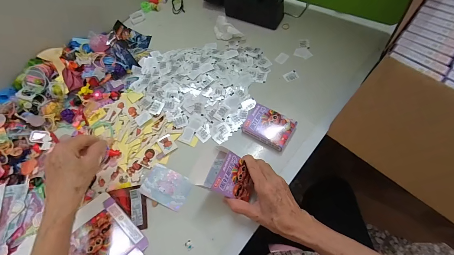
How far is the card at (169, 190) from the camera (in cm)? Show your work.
Edges: (143, 175), (187, 197)
Physical size: about 9.2 cm
Size in pixels = sqrt((187 - 143)^2 + (197 - 175)^2) = 49 px
Focal length: about 230 px
Distance from the camera = focal length * physical size / size in pixels = 230 * 9.2 / 49 = 43.2 cm
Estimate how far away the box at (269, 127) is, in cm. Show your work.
Edges: (248, 113), (291, 136)
Physical size: about 9.9 cm
Size in pixels = sqrt((291 - 248)^2 + (136 - 113)^2) = 49 px
Distance from the camera = focal length * physical size / size in pixels = 230 * 9.9 / 49 = 46.5 cm
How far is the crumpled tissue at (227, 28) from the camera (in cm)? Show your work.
Edges: (215, 34), (243, 34)
Physical size: about 7.3 cm
Size in pixels = 243 - 215 = 28 px
Distance from the camera = focal length * physical size / size in pixels = 230 * 7.3 / 28 = 60.0 cm
